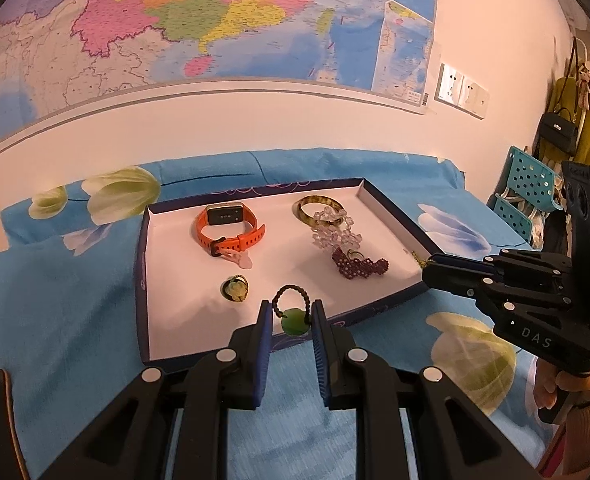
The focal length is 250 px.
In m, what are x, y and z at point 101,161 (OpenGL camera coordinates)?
(-0.274, 0.114, -0.260)

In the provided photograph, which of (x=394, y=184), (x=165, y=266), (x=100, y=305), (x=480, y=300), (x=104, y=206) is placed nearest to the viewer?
(x=480, y=300)

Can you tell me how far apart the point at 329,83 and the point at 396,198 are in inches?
8.35

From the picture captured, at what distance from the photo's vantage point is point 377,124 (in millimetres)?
403

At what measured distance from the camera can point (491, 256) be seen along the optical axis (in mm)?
150

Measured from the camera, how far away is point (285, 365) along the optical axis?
166 millimetres

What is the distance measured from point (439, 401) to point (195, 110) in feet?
1.198

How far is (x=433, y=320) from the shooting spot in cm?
20.8

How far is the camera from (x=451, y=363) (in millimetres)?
171

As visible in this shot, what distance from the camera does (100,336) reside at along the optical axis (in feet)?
0.482

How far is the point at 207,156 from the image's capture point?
1.065 ft

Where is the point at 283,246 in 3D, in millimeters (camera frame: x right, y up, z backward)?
(-12, -6, -261)

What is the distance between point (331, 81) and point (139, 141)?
29.6 centimetres

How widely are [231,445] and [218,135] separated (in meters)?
0.353

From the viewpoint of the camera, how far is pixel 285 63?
284mm

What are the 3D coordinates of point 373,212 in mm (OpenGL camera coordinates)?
(111, 39, -339)

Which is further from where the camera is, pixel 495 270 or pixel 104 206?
pixel 104 206

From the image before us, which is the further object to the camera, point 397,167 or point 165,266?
point 397,167

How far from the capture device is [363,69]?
1.063 ft

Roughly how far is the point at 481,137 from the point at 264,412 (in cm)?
81.1

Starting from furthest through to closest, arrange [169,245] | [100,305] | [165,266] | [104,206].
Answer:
[104,206] > [169,245] > [165,266] > [100,305]

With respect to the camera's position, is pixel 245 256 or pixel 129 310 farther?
pixel 245 256

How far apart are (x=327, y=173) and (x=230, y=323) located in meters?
0.296
